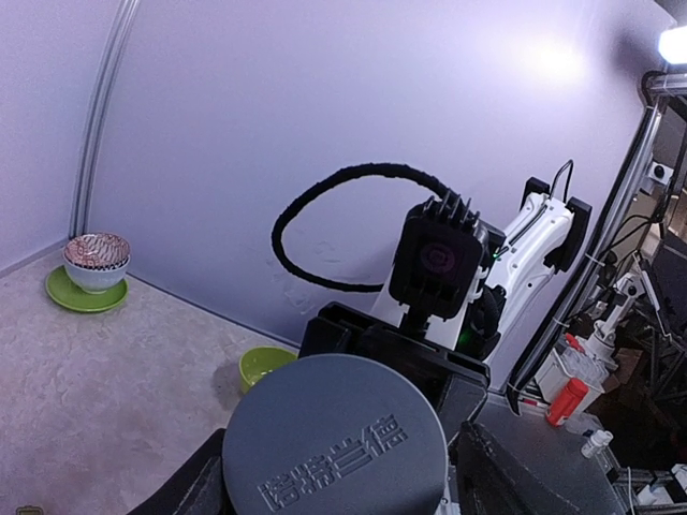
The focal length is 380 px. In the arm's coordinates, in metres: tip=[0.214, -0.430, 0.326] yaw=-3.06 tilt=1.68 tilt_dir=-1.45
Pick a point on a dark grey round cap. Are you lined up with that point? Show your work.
Dark grey round cap: at (335, 433)
Going straight down, the gripper lands at: (349, 445)
Offset right in the picture ≈ -0.010 m
Offset up in the picture ≈ -0.012 m (measured in the arm's xy plane; from this camera angle, the point appears above the landing spot)
Picture right, in the arm's axes = (cos(yaw), sin(yaw)) = (cos(-3.06), sin(-3.06)) = (-0.997, -0.082)
Picture up, in the arm's axes = (-sin(yaw), cos(yaw)) = (0.082, -0.997)
Move = offset right × picture right + offset up × picture up = -0.010 × (-0.997, -0.082) + (-0.012) × (0.082, -0.997) = (0.009, 0.013) m
Goal = tip + move = (0.214, -0.430) + (0.009, 0.013) = (0.223, -0.417) m
Length of the move = √(0.009² + 0.013²) = 0.016 m
Lined up (within 0.02 m)? 0.016 < 0.02, so yes
